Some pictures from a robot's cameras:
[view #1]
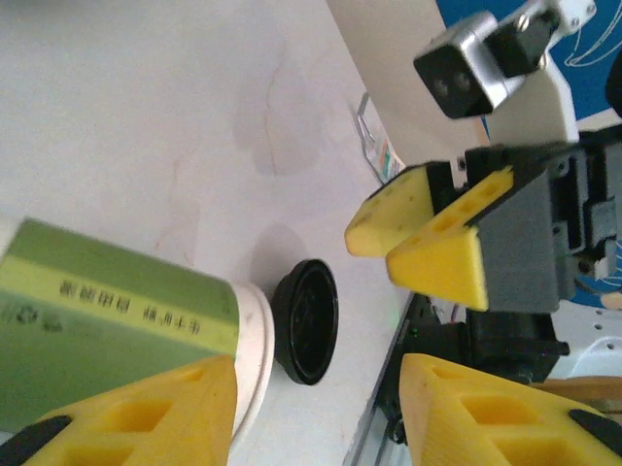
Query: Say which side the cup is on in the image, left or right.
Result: left
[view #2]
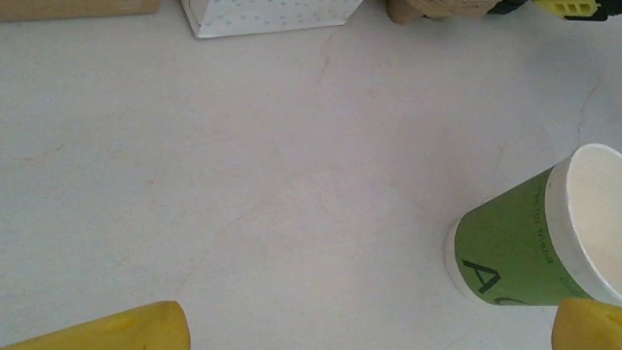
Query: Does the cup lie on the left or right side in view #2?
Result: right
